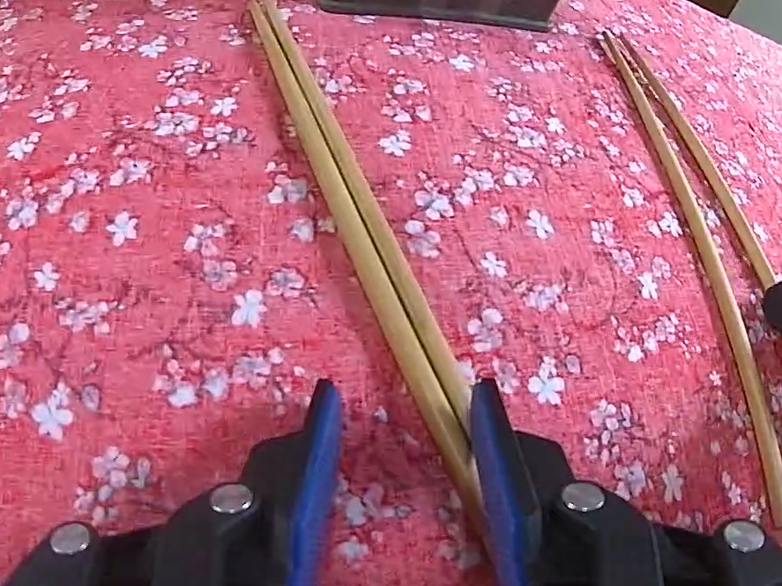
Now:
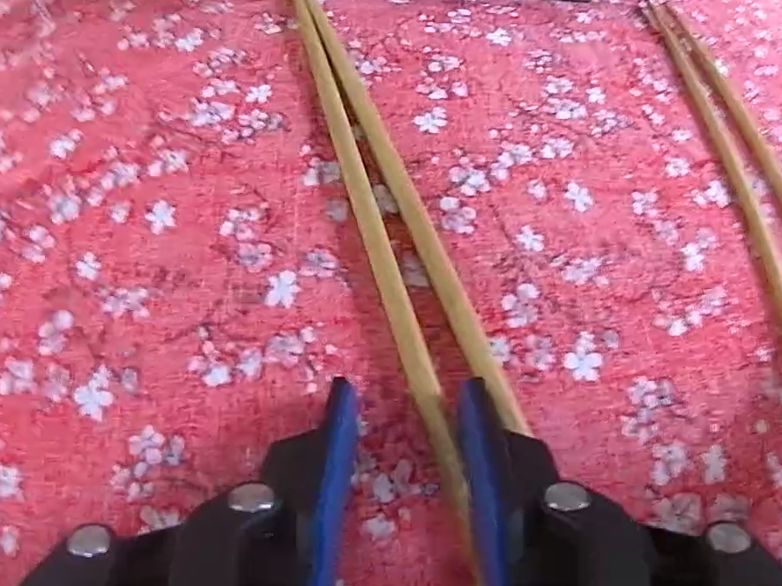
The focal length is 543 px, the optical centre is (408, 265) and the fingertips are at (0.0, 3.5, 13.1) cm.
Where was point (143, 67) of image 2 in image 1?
[105, 71]
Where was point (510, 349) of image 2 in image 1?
[475, 373]
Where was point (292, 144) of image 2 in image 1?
[257, 161]
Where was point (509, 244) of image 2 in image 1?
[473, 269]
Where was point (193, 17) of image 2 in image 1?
[157, 23]
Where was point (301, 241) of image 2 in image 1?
[267, 259]
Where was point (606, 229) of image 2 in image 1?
[567, 257]
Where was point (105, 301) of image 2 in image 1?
[64, 315]
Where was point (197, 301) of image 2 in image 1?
[160, 318]
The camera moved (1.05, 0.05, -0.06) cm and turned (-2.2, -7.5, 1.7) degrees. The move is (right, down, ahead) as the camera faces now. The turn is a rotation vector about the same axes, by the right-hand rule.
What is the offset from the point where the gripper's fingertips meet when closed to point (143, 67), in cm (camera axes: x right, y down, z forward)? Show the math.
Same point in image 1: (105, 71)
Lens distortion: too large to triangulate
Estimated depth ~ 18.4 cm
Right of the camera ~ -10.4 cm
Down from the camera ~ -7.7 cm
Offset = (right, down, depth) - fingertips = (-10.4, -7.7, 18.4) - (0.0, 3.5, 13.1) = (-10.4, -11.2, 5.3) cm
Would closing now pinch that exact spot? no
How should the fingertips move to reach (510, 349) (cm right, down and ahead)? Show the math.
Same point in image 1: (475, 373)
Lens distortion: small
With the camera's turn undone = (475, 373) rotated by (2.2, 7.5, -1.7) degrees = (551, 351)
Shift in x = 551 - 510 = 41 px
Pixels from centre = 551 - 408 = 143 px
Depth = (focal length * move right - pixels from centre * move ahead) / shift = (543 * 1.05 - 143 * (-0.06)) / 41 = (570.15 - (-8.58)) / 41 = 578.73 / 41 = 14.1 cm
Right of the camera = (x - centre x) * depth / focal length = (510 - 408) * 14.1 / 543 = 2.6 cm
Down from the camera = (y - centre y) * depth / focal length = (349 - 265) * 14.1 / 543 = 2.2 cm
Offset = (right, down, depth) - fingertips = (2.6, 2.2, 14.1) - (0.0, 3.5, 13.1) = (2.6, -1.3, 1.0) cm
Would closing now pinch that exact spot? maybe
